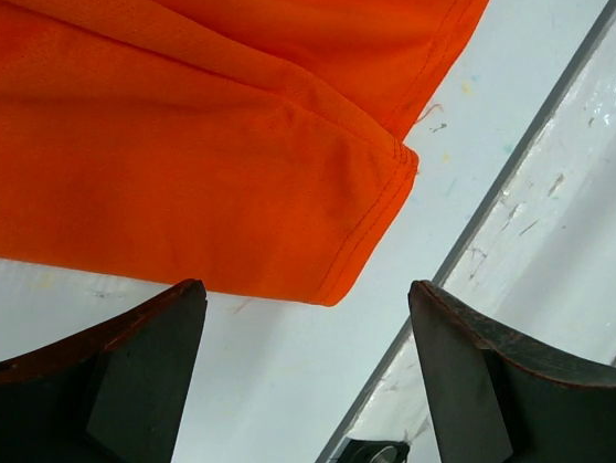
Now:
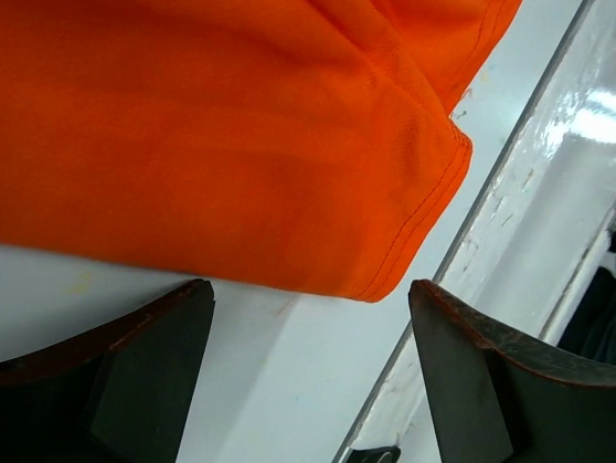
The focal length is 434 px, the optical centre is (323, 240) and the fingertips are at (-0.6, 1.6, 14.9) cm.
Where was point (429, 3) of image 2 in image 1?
[357, 37]
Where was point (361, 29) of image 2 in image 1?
[253, 77]
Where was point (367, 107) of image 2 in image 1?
[287, 138]
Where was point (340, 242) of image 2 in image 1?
[279, 254]
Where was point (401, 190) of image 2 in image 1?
[338, 208]
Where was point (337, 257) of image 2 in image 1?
[278, 267]
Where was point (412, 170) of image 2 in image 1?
[347, 189]
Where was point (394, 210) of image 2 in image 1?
[334, 226]
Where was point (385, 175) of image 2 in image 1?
[320, 194]
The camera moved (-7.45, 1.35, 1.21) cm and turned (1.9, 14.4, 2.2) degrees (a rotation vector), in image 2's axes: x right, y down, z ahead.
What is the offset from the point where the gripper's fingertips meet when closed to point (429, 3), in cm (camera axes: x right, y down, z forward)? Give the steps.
In image 1: (357, 37)
Lens distortion: small
Corrected for the turn = (357, 37) rotated by (-1.9, -14.4, -2.2) degrees = (240, 53)
Parallax in x = 240 - 429 = -189 px
Pixels from centre = 240 - 323 = -83 px
Depth = (focal length · move right - pixels from centre · move ahead) / parallax = (434 · (-7.45) - (-83) · 1.21) / (-189) = (-3233.3 - (-100.43)) / (-189) = -3132.87 / (-189) = 16.6 cm
Right of the camera = (x - centre x) · depth / focal length = (429 - 323) · 16.6 / 434 = 4.1 cm
Down from the camera = (y - centre y) · depth / focal length = (3 - 240) · 16.6 / 434 = -9.1 cm
From the fingertips = (right, down, depth) - fingertips = (4.1, -9.1, 16.6) - (-0.6, 1.6, 14.9) = (4.7, -10.7, 1.7) cm
If I closed now, would that point be between the fingertips? no
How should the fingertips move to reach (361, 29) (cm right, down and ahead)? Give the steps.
In image 1: (253, 77)
Lens distortion: small
Corrected for the turn = (253, 77) rotated by (-1.9, -14.4, -2.2) degrees = (129, 86)
Parallax in x = 129 - 361 = -232 px
Pixels from centre = 129 - 323 = -194 px
Depth = (focal length · move right - pixels from centre · move ahead) / parallax = (434 · (-7.45) - (-194) · 1.21) / (-232) = (-3233.3 - (-234.74)) / (-232) = -2998.56 / (-232) = 12.9 cm
Right of the camera = (x - centre x) · depth / focal length = (361 - 323) · 12.9 / 434 = 1.1 cm
Down from the camera = (y - centre y) · depth / focal length = (29 - 240) · 12.9 / 434 = -6.3 cm
From the fingertips = (right, down, depth) - fingertips = (1.1, -6.3, 12.9) - (-0.6, 1.6, 14.9) = (1.7, -7.9, -2.0) cm
If I closed now, would that point be between the fingertips? no
